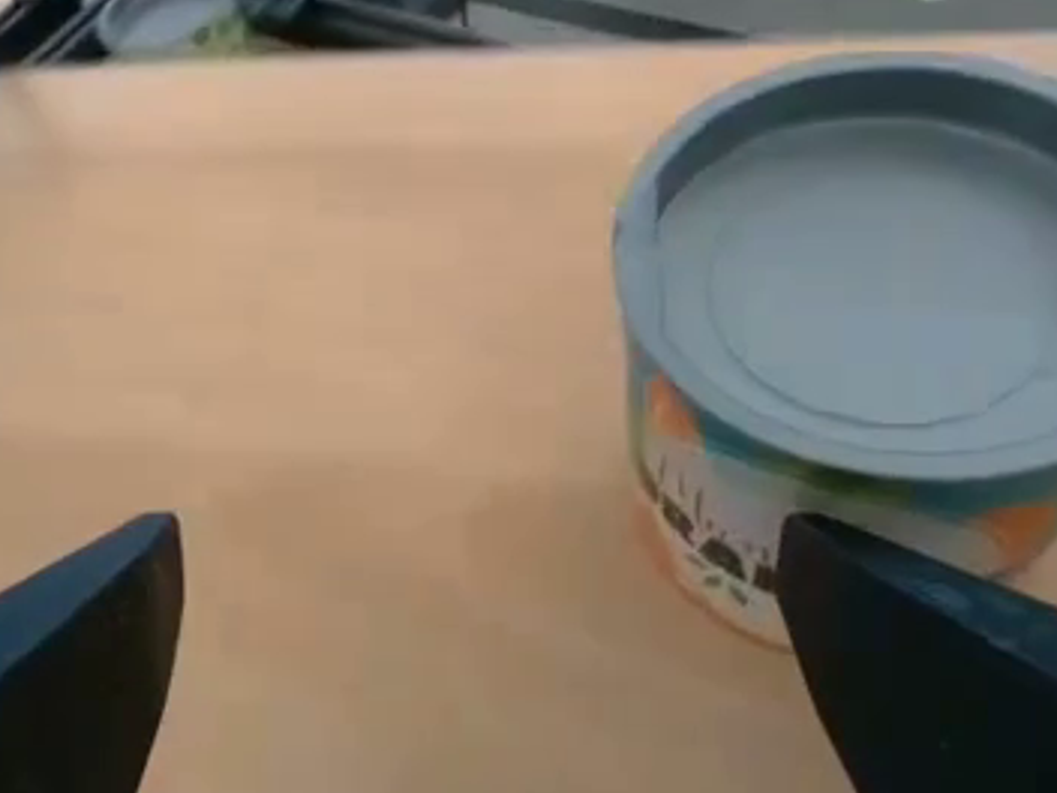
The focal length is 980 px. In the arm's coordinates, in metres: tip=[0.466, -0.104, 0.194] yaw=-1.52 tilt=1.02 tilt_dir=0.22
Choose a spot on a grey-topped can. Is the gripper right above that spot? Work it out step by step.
Grey-topped can: at (914, 407)
Spot straight below the gripper: (560, 697)
Error right in the image ≈ 0.046 m
Error up in the image ≈ 0.011 m
Image right, in the arm's axes = (cos(yaw), sin(yaw)) = (cos(-1.52), sin(-1.52)) = (0.051, -0.999)
Image up, in the arm's axes = (-sin(yaw), cos(yaw)) = (0.999, 0.051)
Move = error right · image right + error up · image up = 0.046 · (0.051, -0.999) + 0.011 · (0.999, 0.051) = (0.013, -0.045) m
Target = tip + move = (0.466, -0.104) + (0.013, -0.045) = (0.479, -0.149) m
Distance to move = √(0.013² + (-0.045)²) = 0.047 m
Lined up (within 0.02 m)? 0.047 ≥ 0.02, so no
